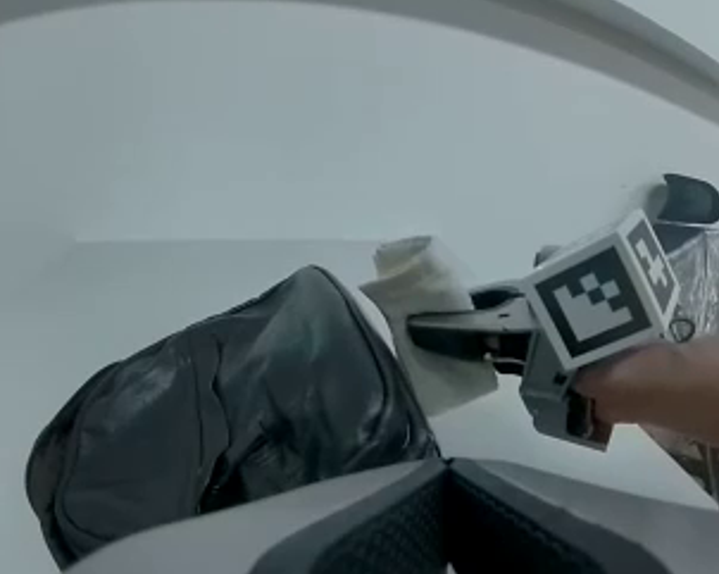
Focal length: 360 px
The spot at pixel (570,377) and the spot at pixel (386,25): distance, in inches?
roughly 35.6 inches
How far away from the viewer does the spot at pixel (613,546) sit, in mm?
roughly 48 millimeters
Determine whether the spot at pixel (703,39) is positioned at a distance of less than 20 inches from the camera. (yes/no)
no
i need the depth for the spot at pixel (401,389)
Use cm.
roughly 21.2 centimeters
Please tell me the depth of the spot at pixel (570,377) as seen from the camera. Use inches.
roughly 7.5 inches
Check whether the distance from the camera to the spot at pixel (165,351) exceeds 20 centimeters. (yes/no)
yes
